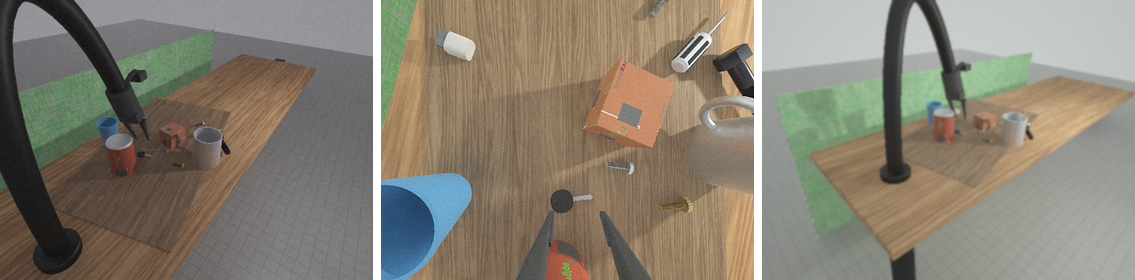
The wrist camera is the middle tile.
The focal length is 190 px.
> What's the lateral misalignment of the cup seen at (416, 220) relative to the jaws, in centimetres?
left 15.0 cm
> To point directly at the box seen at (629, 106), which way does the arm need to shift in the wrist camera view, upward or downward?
up
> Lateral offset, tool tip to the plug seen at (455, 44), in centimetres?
left 12.2 cm
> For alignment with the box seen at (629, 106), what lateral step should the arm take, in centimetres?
right 4.9 cm
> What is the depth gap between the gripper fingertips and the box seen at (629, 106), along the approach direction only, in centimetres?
3.2 cm
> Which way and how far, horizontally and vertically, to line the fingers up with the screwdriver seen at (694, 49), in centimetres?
right 14.2 cm and up 15.2 cm
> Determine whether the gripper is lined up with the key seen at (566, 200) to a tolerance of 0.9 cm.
no
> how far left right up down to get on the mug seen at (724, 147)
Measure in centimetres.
right 15.3 cm and up 4.8 cm
